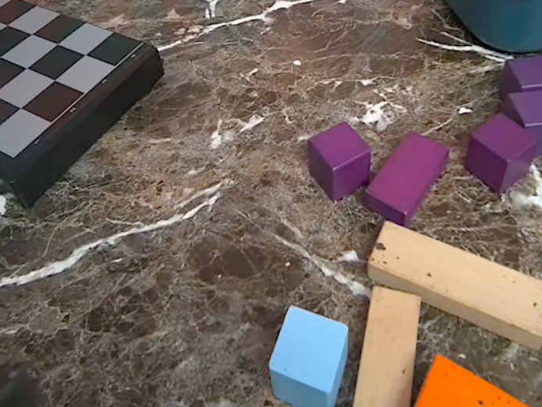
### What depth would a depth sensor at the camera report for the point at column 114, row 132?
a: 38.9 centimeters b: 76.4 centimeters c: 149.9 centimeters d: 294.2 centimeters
a

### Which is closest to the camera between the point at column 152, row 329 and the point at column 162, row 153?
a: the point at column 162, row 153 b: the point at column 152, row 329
b

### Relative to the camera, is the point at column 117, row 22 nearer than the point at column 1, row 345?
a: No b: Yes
a

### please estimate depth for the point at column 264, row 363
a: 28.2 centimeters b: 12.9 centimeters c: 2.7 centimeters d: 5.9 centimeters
a

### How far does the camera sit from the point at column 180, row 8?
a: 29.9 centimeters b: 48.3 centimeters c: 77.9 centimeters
b

